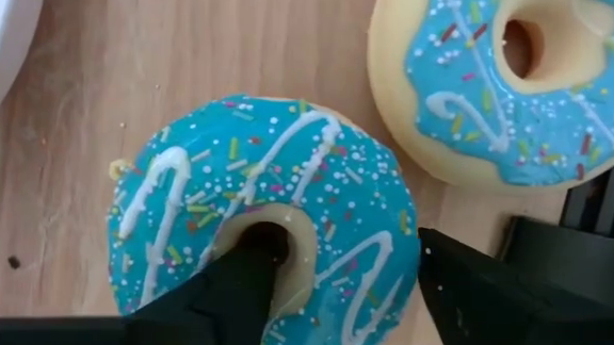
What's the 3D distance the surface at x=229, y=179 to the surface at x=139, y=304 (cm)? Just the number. 3.8
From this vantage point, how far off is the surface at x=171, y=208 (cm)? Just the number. 8.0
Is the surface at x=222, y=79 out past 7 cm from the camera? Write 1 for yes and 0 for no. 1
